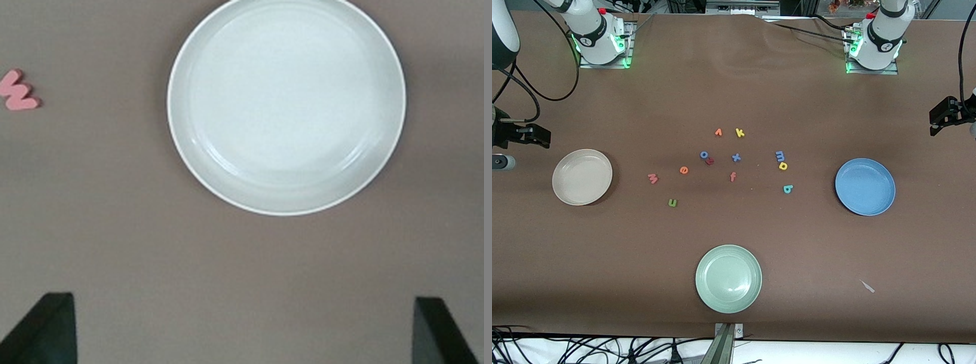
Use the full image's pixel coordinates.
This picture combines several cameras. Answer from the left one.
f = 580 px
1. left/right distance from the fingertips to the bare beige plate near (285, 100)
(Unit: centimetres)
right by 1.3 cm
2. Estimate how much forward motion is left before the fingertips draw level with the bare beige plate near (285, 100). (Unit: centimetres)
approx. 33.8 cm
